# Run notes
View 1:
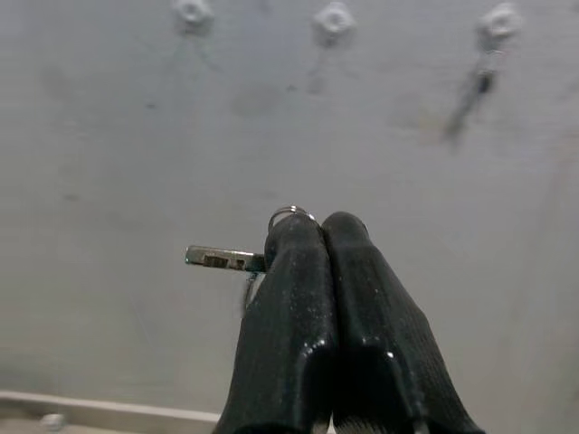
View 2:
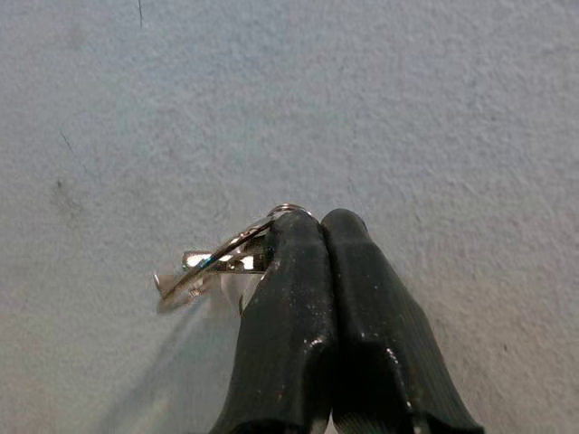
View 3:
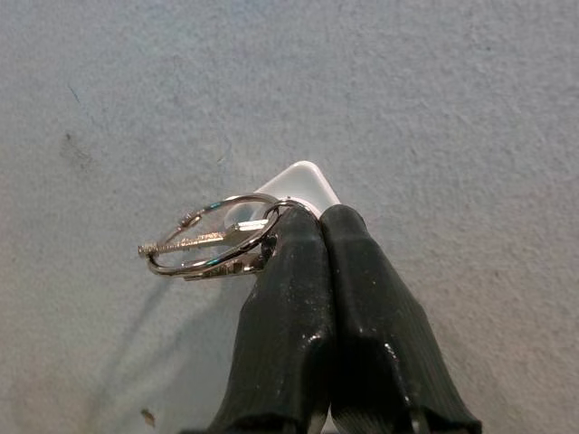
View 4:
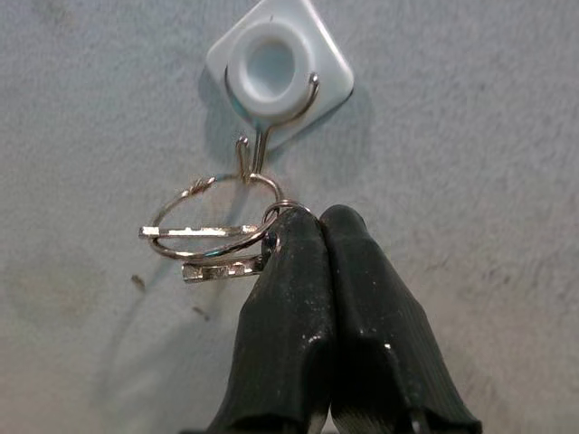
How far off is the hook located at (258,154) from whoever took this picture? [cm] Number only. 12.8
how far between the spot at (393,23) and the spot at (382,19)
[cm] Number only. 0.4
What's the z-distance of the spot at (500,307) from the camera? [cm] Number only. 11.2
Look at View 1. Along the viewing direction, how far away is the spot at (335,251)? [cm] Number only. 7.6
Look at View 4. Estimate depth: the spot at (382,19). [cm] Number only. 10.7
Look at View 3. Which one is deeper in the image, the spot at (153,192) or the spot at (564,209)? spot at (153,192)
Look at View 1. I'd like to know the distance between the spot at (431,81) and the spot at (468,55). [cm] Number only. 6.1
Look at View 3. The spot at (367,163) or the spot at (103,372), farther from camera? spot at (103,372)
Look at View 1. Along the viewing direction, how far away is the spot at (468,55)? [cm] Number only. 54.5
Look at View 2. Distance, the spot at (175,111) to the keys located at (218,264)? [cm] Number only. 5.6
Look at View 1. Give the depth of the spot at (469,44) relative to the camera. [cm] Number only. 54.0
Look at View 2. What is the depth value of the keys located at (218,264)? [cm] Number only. 12.9
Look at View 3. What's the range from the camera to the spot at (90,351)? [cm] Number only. 16.8
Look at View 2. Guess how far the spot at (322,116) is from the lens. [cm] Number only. 11.2
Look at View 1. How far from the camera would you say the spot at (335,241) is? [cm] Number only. 8.1
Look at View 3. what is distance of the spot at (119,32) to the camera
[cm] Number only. 14.2
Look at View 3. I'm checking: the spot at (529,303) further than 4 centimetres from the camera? Yep
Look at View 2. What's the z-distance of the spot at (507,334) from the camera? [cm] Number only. 10.0
